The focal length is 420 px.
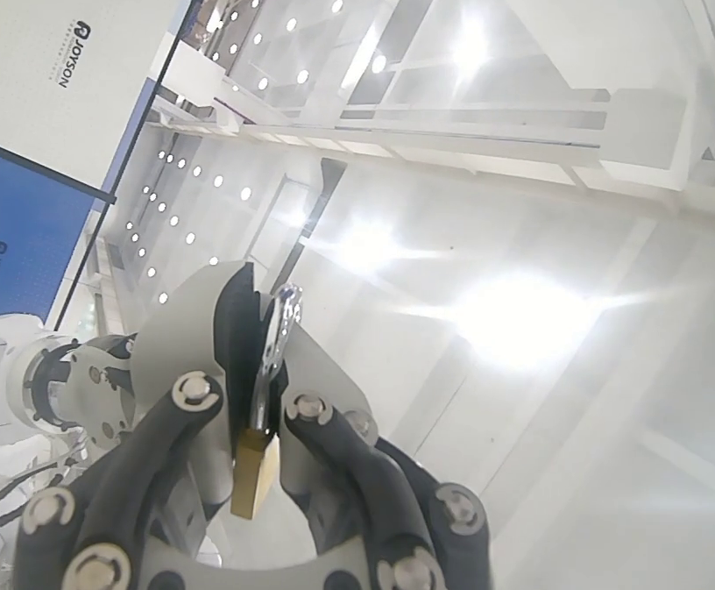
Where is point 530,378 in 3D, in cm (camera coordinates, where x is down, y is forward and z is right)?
(73.7, 403.7, 150.2)

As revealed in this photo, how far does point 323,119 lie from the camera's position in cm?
640.0

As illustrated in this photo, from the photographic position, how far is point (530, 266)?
4324 mm

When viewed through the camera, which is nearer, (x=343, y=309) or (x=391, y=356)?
(x=391, y=356)

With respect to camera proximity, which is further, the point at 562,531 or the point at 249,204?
the point at 249,204

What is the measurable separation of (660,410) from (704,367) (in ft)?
1.314

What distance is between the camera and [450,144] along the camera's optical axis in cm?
485.9

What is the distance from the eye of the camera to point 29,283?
2.493 metres

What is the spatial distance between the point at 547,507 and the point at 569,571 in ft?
1.494

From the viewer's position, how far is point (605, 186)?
4.127m

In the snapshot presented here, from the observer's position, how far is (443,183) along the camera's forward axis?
5246 millimetres

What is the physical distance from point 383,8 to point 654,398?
17.183 feet

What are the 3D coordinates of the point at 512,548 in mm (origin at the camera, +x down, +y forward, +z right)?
(2074, 3632, 1262)

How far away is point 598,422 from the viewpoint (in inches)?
139.19

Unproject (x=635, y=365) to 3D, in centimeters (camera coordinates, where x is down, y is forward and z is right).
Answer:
(52.3, 349.4, 204.2)

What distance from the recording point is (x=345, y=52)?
6.020 meters

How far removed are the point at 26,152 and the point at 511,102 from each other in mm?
4559

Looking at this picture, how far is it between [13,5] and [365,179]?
15.357ft

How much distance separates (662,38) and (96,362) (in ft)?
13.798

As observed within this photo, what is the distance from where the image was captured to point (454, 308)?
15.605 feet

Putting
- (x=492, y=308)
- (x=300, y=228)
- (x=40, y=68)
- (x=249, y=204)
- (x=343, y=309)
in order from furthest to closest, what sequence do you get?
(x=249, y=204)
(x=300, y=228)
(x=343, y=309)
(x=492, y=308)
(x=40, y=68)

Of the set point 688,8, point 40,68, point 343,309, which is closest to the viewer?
point 40,68

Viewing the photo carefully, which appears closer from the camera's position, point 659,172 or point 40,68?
point 40,68
